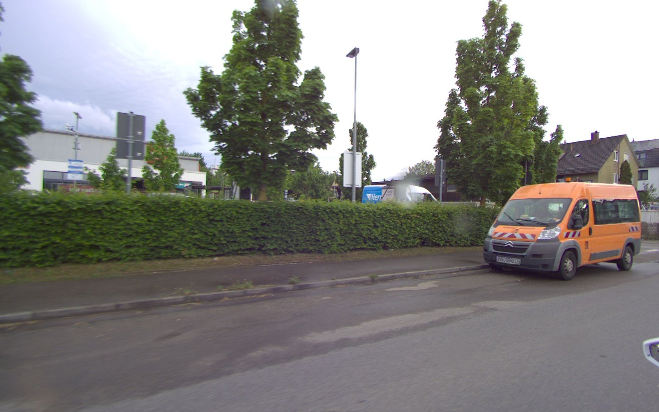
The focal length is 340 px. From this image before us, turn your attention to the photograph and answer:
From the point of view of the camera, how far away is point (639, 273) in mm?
9034

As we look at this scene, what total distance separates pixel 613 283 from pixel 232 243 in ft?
30.3

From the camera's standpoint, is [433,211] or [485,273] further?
[433,211]

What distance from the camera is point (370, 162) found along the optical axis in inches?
1343

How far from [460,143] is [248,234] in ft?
31.8

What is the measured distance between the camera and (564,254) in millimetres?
8432

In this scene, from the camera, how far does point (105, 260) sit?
7.70 metres

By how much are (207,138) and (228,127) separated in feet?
2.56

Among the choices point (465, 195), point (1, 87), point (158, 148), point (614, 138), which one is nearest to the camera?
point (1, 87)

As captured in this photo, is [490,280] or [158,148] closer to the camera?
[490,280]

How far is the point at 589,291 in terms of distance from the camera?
6752mm

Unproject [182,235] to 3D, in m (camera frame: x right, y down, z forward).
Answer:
(-3.72, 0.65, 8.43)

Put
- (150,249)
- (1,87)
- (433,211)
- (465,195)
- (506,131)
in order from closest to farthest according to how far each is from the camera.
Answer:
1. (1,87)
2. (150,249)
3. (433,211)
4. (506,131)
5. (465,195)

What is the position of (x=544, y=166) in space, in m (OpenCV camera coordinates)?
(11.95, -2.28, 19.03)

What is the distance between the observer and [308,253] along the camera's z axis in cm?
999

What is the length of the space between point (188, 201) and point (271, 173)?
7.87 ft

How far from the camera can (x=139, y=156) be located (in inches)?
327

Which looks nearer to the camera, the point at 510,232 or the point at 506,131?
the point at 510,232

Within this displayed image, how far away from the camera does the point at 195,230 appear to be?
28.2 ft

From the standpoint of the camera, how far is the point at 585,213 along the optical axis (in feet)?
29.1

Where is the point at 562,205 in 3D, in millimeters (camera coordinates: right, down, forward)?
(6482, -68, 9517)

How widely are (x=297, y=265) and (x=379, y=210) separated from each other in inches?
130

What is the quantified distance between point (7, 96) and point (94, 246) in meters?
3.76
